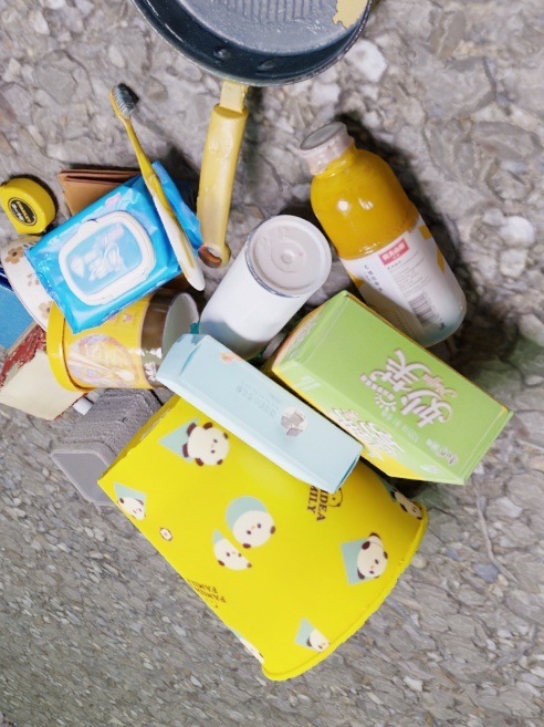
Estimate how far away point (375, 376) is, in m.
0.806
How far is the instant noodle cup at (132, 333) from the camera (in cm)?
97.1
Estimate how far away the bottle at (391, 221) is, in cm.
77.2
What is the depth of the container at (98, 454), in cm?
117.1
